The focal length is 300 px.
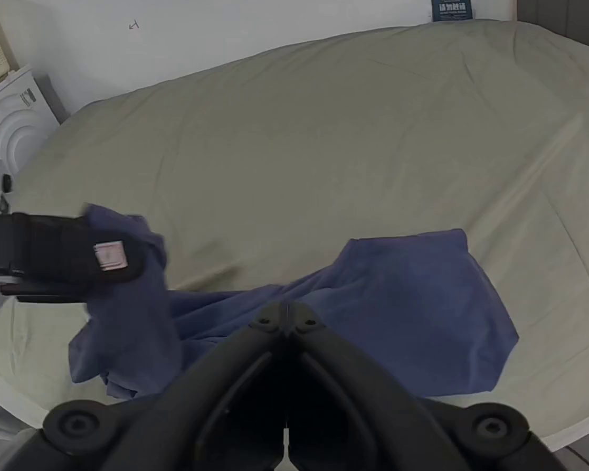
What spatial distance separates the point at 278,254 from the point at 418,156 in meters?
0.247

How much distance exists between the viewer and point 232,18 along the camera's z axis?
35.59 inches

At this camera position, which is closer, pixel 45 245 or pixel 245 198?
pixel 45 245

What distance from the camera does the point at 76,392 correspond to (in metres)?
0.279

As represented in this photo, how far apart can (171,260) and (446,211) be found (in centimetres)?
36.4

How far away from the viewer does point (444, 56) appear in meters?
0.598

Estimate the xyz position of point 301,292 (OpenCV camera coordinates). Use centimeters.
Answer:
(0.7, 5.5, 28.5)

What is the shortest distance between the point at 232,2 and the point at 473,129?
97.3 cm

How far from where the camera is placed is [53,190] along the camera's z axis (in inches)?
24.32

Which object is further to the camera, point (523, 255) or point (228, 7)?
point (228, 7)

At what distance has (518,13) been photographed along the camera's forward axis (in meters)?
0.706

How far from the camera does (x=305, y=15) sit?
0.897 meters

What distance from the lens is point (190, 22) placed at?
2.987 feet

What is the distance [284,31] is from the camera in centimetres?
94.9

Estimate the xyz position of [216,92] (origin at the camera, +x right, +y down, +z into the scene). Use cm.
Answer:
(-22.0, -39.3, 74.9)

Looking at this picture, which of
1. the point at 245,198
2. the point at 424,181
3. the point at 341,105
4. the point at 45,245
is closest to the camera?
the point at 45,245

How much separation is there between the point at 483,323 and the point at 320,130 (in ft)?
1.346

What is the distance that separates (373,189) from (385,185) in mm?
17

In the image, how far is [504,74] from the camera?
19.10 inches

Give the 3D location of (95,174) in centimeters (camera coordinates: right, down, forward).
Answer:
(-48.1, -12.5, 60.9)

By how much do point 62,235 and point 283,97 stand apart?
1.903 ft

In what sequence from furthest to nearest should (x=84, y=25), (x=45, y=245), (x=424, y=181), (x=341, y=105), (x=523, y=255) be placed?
(x=84, y=25), (x=341, y=105), (x=424, y=181), (x=523, y=255), (x=45, y=245)

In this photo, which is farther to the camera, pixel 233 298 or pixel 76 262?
pixel 233 298
